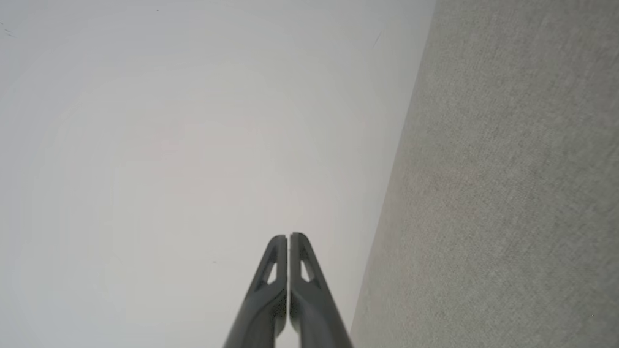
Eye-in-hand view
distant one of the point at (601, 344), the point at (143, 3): The point at (143, 3).
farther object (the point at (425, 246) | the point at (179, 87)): The point at (179, 87).
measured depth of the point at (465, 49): 254 mm.
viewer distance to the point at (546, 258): 165 mm.
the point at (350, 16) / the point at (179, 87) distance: 300 mm.
